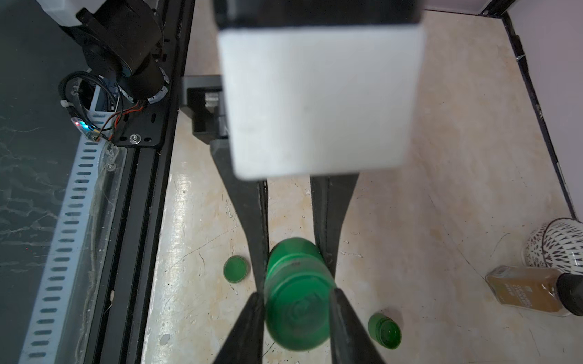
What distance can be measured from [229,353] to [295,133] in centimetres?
6.3

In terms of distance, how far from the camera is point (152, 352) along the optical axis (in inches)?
11.83

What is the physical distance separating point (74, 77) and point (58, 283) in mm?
286

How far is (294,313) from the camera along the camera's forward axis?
98mm

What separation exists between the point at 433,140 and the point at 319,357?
0.386m

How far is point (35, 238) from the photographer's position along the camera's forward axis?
0.315m

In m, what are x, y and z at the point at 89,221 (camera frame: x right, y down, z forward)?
(-0.280, 0.051, 0.327)

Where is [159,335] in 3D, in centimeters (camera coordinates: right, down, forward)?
(-16.8, 18.2, 30.5)

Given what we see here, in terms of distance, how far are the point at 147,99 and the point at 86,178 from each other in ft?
0.452

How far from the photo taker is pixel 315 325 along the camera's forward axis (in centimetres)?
9.9

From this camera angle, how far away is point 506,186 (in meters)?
0.418

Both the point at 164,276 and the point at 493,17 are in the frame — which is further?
the point at 493,17

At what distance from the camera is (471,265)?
37.3cm

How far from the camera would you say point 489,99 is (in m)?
0.468

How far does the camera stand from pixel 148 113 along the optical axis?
369 millimetres

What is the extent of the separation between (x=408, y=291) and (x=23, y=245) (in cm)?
53.3

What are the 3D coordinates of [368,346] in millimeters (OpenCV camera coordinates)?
(22, 44, 67)

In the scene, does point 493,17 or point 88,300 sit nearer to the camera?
point 88,300

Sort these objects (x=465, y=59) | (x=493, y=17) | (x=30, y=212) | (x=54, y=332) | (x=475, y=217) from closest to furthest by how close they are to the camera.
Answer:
(x=54, y=332), (x=30, y=212), (x=475, y=217), (x=465, y=59), (x=493, y=17)

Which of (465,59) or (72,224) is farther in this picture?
(465,59)

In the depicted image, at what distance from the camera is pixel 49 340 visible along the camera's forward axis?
0.290 meters

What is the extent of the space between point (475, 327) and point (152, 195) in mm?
520

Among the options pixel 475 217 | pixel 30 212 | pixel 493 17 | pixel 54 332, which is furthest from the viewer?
pixel 493 17
